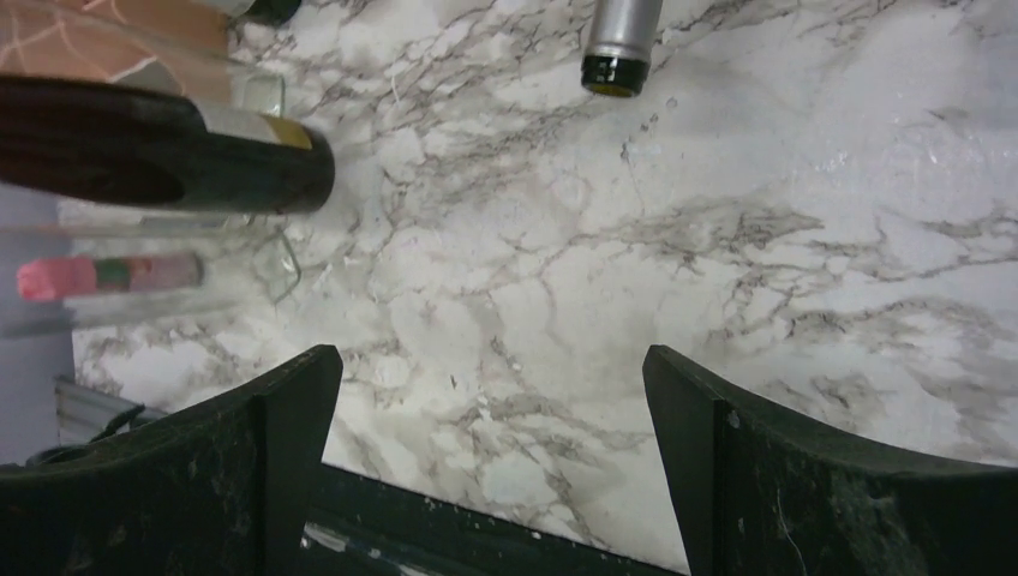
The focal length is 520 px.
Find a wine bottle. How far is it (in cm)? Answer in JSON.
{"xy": [103, 143], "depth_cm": 27.7}
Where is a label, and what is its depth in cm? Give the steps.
Location: (234, 123)
Edges: (200, 115), (308, 137)
Span in the image = √((308 - 200)² + (137 - 115)²) = 110 px
True span ≈ 7.8 cm
Distance from the camera = focal length × true span / span in the image = 520 × 7.8 / 110 = 36.9 cm
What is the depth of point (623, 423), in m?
0.317
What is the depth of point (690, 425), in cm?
11.3
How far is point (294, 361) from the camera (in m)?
0.129
